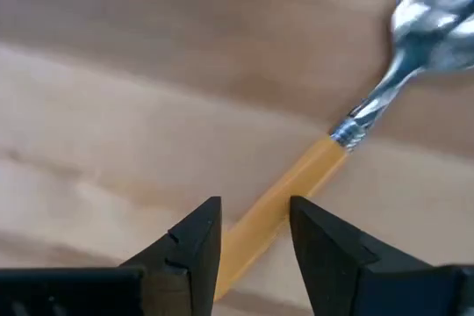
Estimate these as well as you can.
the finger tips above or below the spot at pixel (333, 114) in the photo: Below.
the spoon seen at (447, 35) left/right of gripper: Right.
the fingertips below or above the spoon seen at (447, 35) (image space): Below.
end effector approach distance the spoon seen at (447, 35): 0.9 cm.
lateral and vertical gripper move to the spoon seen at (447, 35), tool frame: 6.2 cm to the right; 6.1 cm up.
